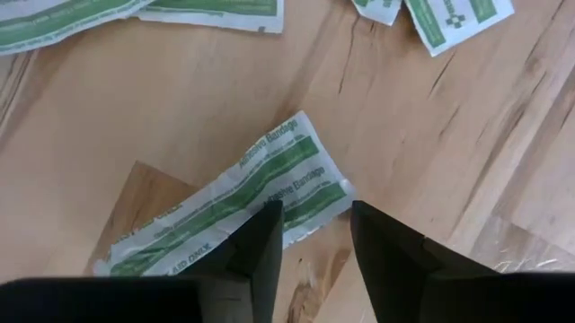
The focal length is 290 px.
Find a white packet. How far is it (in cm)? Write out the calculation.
Position in the image: (244, 14)
Edges: (137, 16), (283, 16)
Span in the image = 283 - 137 = 146 px
Physical span ≈ 4.7 cm
Depth = focal length × physical span / span in the image = 290 × 4.7 / 146 = 9.3 cm
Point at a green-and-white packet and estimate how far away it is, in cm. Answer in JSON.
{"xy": [286, 170], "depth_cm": 10.2}
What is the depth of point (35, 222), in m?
0.100
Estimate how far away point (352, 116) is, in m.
0.103
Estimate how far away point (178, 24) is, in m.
0.095
